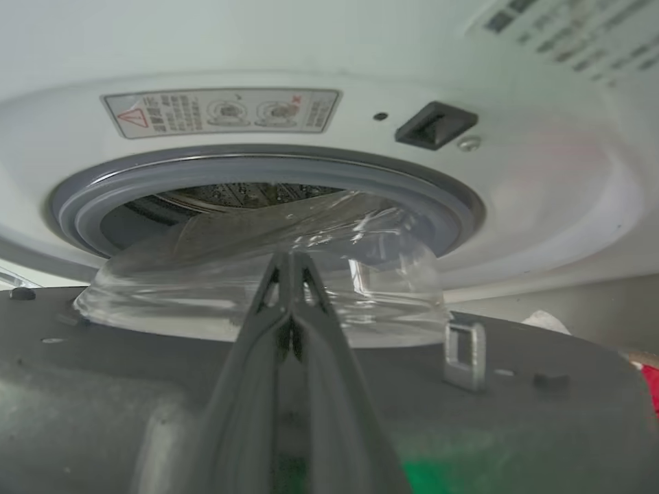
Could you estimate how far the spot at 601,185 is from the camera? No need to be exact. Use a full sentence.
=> From the lens, the spot at 601,185 is about 18 cm away.
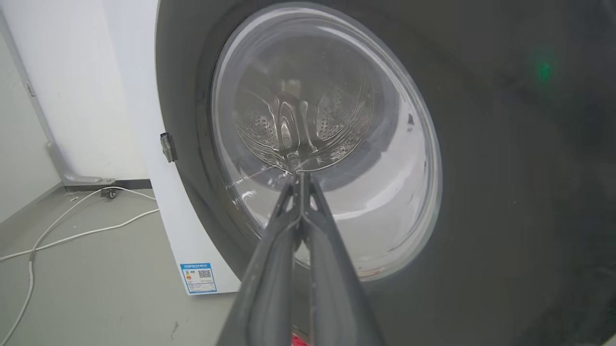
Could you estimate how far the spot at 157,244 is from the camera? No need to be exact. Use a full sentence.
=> From the lens, the spot at 157,244 is about 79 cm away.
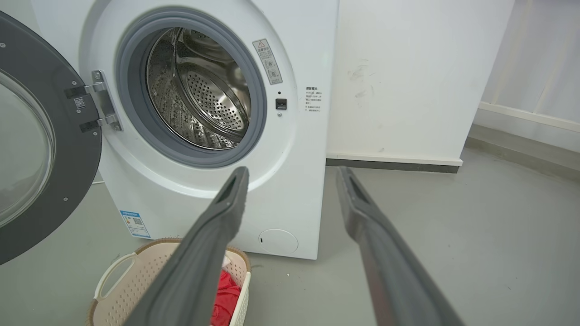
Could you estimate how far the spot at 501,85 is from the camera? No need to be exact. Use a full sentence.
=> From the lens, the spot at 501,85 is about 122 cm away.
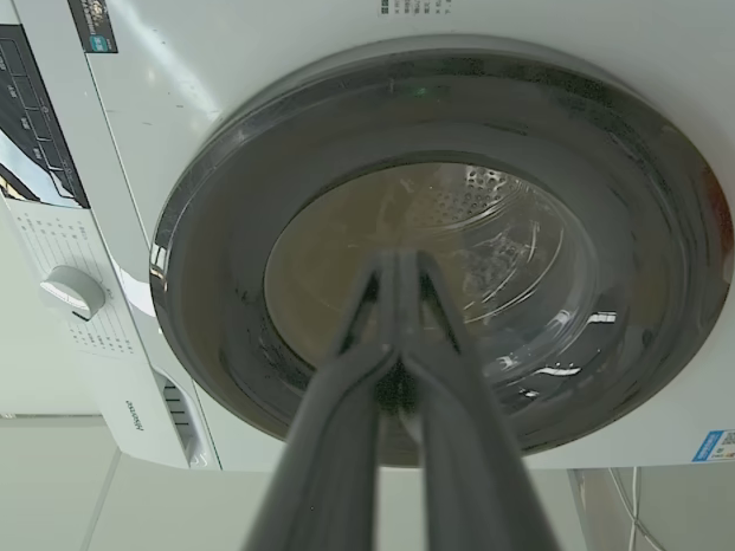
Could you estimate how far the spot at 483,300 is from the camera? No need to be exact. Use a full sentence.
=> From the lens, the spot at 483,300 is about 62 cm away.
